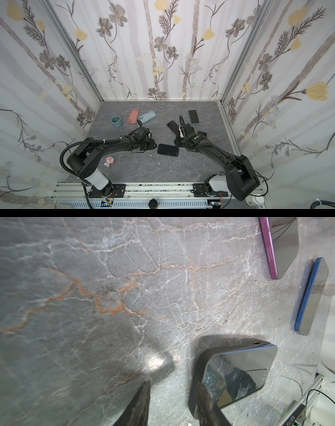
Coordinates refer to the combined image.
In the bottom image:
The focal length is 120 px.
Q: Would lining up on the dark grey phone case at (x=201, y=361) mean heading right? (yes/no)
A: Yes.
